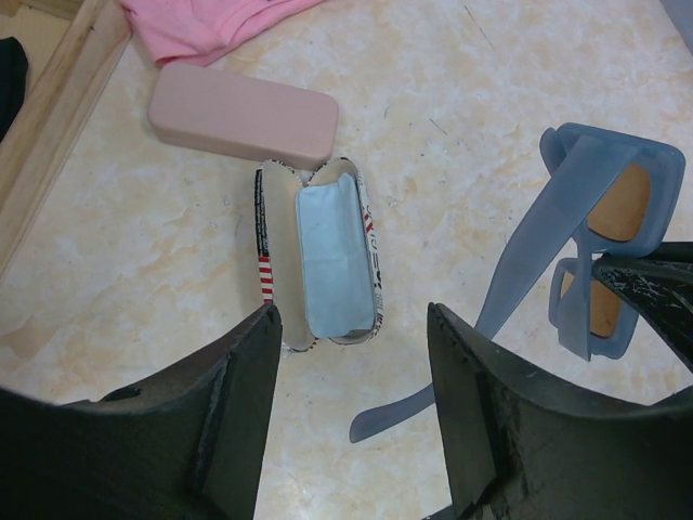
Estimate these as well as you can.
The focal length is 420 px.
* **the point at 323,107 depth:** 39 cm.
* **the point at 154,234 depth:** 36 cm.
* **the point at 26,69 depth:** 37 cm.
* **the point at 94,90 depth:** 38 cm.
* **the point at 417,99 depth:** 44 cm.
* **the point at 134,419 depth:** 5 cm.
